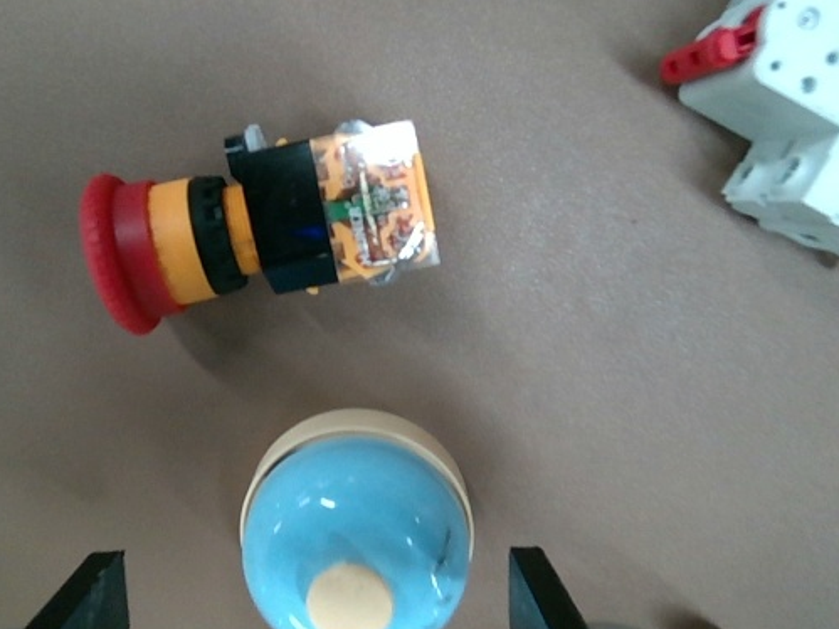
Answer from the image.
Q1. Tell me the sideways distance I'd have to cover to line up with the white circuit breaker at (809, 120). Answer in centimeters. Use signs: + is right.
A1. +10.3

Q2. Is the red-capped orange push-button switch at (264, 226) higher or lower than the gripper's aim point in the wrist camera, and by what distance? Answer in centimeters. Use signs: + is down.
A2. -8.3

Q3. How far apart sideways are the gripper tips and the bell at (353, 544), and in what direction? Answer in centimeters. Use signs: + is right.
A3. +0.9

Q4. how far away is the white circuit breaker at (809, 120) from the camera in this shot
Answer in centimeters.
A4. 13.3

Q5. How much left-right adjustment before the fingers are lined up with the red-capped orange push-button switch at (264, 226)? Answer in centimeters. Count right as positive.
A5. -1.0

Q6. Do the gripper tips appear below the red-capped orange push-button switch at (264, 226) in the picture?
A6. yes

